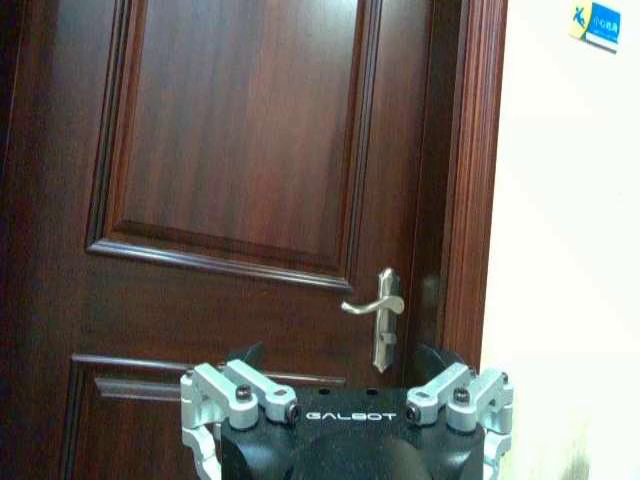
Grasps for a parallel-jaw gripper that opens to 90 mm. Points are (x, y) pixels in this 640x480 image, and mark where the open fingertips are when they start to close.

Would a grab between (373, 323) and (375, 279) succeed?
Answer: Yes

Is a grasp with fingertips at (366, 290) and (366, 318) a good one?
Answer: Yes

